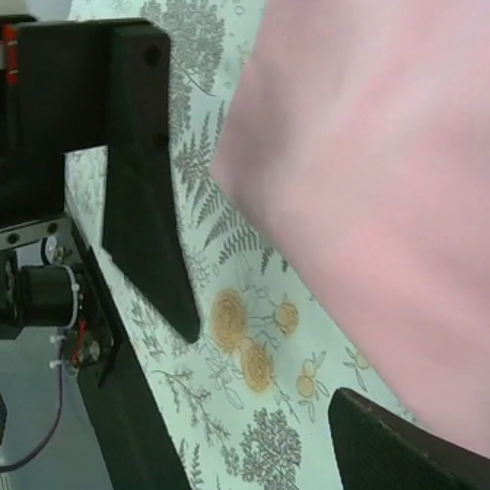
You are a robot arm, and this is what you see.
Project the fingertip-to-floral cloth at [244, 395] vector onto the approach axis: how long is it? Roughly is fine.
About 4 inches

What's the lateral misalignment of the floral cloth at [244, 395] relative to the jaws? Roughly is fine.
2 inches right

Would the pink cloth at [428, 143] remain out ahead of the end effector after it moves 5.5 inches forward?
Nope

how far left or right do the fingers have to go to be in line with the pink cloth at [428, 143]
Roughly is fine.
4 inches right

